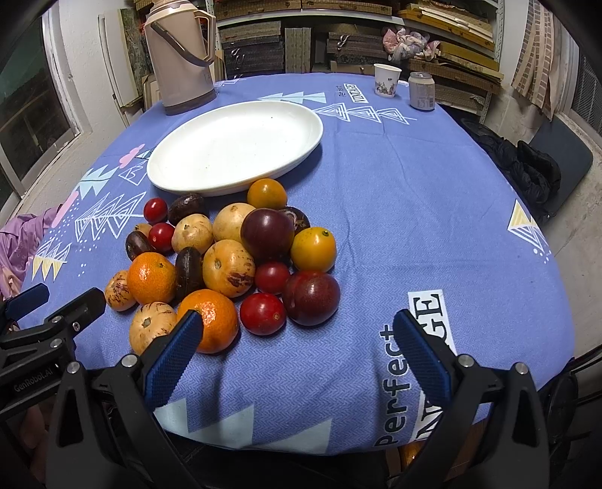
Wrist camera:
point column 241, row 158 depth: 29.3 centimetres.
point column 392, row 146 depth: 31.4 centimetres.
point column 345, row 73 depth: 112.6 centimetres.
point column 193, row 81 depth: 44.0 centimetres.
